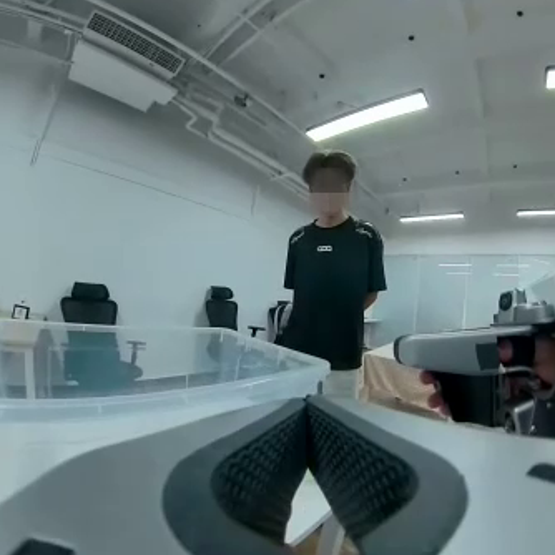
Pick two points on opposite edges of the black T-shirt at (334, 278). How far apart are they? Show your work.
Physical span ≈ 61.9 cm
Opposite edges: (330, 362), (337, 226)
Span in the image = √((337 − 330)² + (362 − 226)²) = 136 px
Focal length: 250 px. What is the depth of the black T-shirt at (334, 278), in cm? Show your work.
Distance from the camera = focal length × physical span / span in the image = 250 × 61.9 / 136 = 113.8 cm
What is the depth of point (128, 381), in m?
0.556
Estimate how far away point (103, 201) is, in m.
2.010
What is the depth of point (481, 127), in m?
2.841
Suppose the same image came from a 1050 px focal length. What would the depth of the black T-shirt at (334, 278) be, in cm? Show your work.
Distance from the camera = focal length × physical span / span in the image = 1050 × 61.9 / 136 = 477.9 cm
